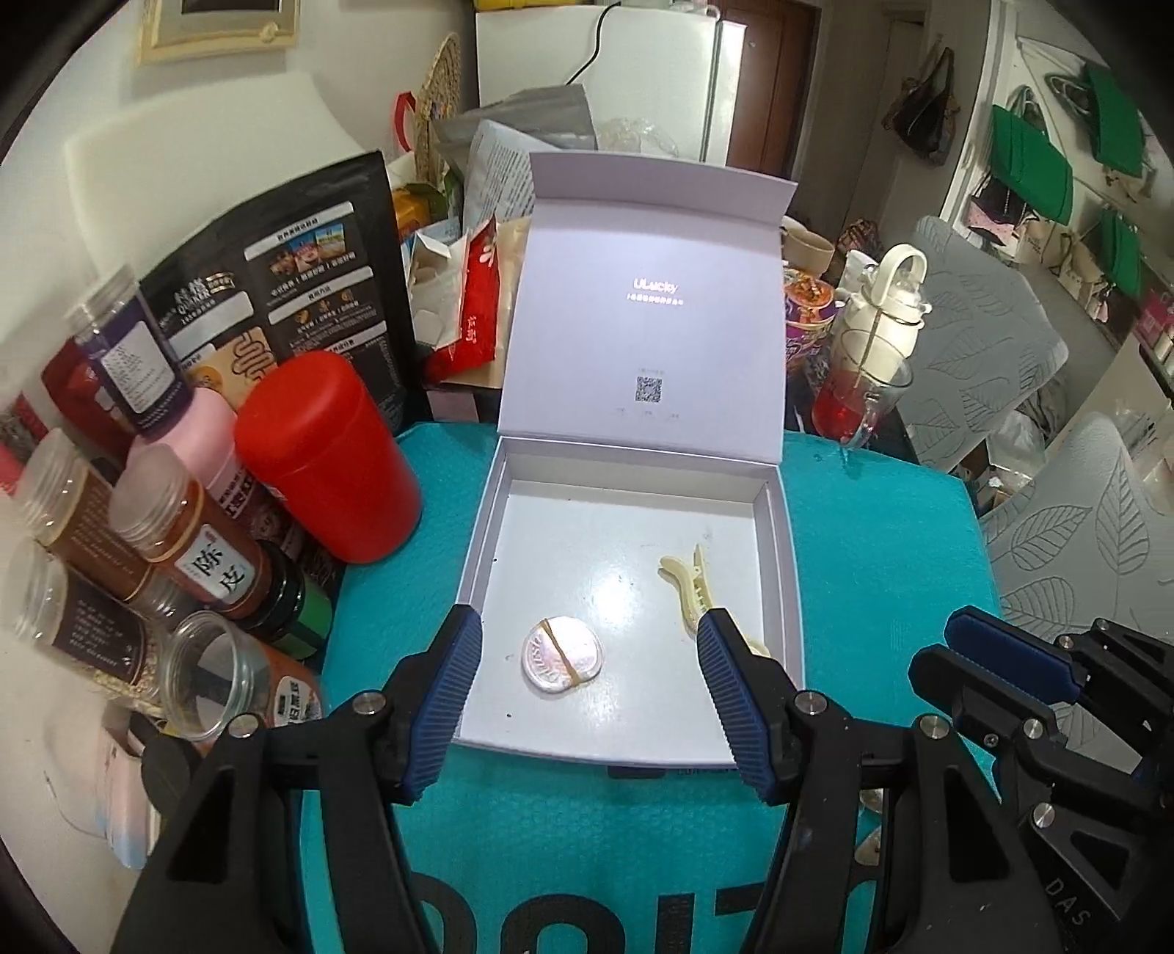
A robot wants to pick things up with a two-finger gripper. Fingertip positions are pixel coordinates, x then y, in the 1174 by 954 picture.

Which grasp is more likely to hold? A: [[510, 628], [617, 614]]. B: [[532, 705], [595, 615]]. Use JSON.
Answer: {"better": "B", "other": "slips"}

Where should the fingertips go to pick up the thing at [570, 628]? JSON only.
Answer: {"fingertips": [[508, 659], [618, 648]]}

